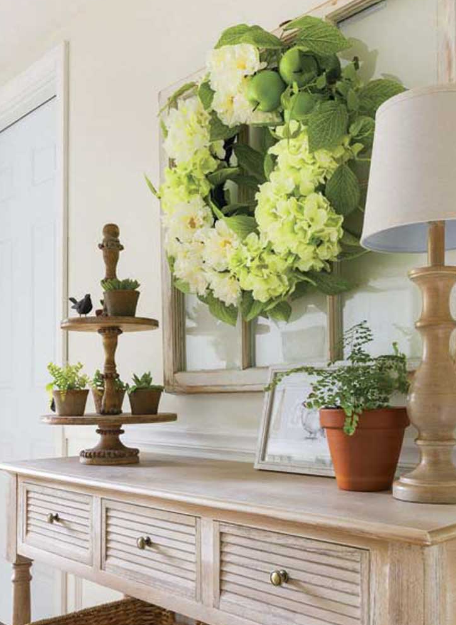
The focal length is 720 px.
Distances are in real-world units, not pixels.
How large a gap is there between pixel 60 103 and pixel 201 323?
1.24 metres

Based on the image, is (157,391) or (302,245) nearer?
(302,245)

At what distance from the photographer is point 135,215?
237cm

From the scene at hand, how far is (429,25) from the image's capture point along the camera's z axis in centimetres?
151

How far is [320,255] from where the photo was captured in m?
1.58

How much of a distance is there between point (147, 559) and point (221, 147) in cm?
103

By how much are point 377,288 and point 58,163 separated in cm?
169

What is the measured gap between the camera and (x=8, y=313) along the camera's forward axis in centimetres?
336

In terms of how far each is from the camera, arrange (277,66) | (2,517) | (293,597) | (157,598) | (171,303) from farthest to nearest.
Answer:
1. (2,517)
2. (171,303)
3. (277,66)
4. (157,598)
5. (293,597)

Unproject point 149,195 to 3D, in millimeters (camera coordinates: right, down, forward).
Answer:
(-248, -370, 2315)

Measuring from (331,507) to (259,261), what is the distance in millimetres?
696

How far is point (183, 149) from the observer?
1882 millimetres

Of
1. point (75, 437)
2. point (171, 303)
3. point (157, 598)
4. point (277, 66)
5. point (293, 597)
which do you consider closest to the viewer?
point (293, 597)

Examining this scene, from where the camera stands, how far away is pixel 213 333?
6.53 feet

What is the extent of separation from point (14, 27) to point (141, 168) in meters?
0.99

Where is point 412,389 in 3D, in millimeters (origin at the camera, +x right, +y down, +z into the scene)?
(315, 130, 1204)

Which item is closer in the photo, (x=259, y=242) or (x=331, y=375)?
(x=331, y=375)

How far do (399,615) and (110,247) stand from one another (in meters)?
1.28

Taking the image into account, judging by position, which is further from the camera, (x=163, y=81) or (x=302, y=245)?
(x=163, y=81)

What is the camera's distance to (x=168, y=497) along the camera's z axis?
4.53 ft

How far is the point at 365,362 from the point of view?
141 centimetres

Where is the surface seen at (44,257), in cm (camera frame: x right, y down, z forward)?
(-78, -23, 312)

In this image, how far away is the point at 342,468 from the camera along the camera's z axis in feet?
4.29
